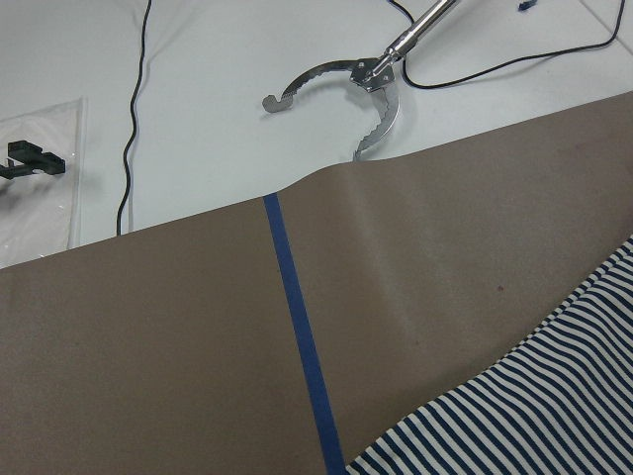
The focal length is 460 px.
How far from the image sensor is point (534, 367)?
9.36 inches

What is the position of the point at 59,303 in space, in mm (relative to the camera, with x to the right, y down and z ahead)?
(-175, 43, 312)

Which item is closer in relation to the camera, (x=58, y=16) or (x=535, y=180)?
(x=535, y=180)

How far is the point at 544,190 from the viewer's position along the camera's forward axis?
30.3cm

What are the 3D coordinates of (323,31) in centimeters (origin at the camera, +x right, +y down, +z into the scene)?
(0.9, -26.6, 58.6)

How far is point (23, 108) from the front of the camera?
585 millimetres

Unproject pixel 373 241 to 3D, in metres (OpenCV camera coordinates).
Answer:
(0.037, 0.001, 0.301)

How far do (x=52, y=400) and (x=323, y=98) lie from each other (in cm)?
39.3

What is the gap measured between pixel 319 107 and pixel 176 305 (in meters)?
0.305

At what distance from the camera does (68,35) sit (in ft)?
2.148

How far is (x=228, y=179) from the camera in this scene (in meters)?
0.482

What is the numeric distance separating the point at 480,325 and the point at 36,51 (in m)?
0.694

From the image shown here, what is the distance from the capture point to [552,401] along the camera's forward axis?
226mm

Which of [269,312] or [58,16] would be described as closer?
[269,312]

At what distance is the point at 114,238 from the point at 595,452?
31.8 centimetres

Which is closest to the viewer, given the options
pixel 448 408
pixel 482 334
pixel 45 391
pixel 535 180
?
pixel 448 408

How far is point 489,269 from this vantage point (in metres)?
0.281

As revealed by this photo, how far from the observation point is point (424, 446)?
0.221 meters

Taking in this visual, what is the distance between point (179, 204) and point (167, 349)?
0.222 m

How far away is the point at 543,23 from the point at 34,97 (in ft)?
2.098

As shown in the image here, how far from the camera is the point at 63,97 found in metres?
0.586

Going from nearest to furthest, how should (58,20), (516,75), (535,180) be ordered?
1. (535,180)
2. (516,75)
3. (58,20)
